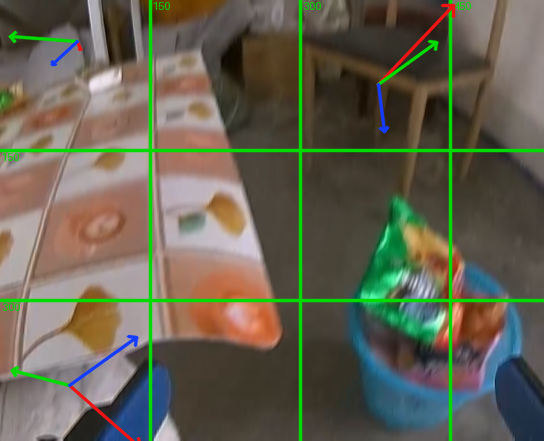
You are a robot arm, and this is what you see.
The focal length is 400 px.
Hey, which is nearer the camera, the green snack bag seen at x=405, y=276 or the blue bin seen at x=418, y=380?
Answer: The blue bin.
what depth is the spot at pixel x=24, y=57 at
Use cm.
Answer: 136.5 cm.
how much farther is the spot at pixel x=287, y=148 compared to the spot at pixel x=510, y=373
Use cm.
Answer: 123.3 cm.
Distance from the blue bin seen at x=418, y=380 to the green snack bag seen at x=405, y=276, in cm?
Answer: 14.8 cm.
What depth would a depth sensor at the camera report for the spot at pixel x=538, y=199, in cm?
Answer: 106.9 cm.
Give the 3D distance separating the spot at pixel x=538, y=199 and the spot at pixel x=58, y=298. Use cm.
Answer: 129.1 cm.
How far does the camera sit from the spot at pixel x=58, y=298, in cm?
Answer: 22.4 cm.
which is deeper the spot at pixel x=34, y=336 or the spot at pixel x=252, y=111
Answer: The spot at pixel x=252, y=111.
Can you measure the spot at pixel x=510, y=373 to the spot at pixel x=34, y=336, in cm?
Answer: 23.6 cm.
